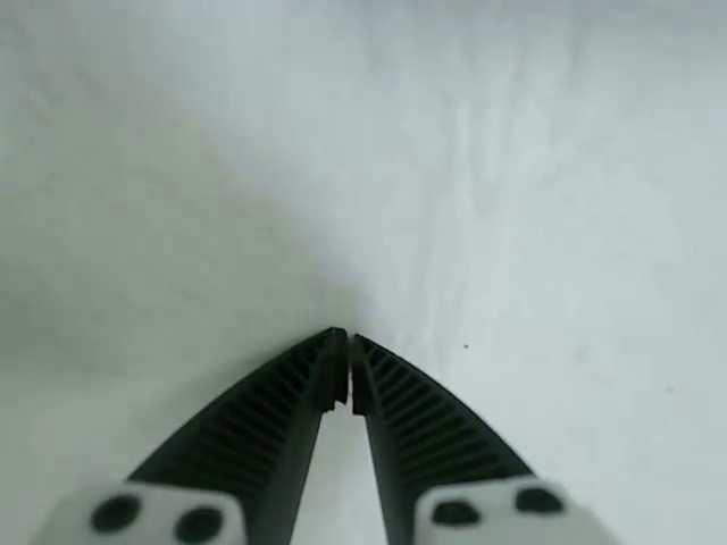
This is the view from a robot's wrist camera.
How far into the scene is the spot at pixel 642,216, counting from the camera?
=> The spot at pixel 642,216 sits about 127 millimeters away.
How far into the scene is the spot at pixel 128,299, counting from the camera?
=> The spot at pixel 128,299 sits about 122 millimeters away.
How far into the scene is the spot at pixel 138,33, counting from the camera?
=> The spot at pixel 138,33 sits about 105 millimeters away.
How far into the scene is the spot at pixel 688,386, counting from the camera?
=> The spot at pixel 688,386 sits about 149 millimeters away.
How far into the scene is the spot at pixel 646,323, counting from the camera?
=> The spot at pixel 646,323 sits about 139 millimeters away.
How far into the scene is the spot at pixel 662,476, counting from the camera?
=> The spot at pixel 662,476 sits about 159 millimeters away.
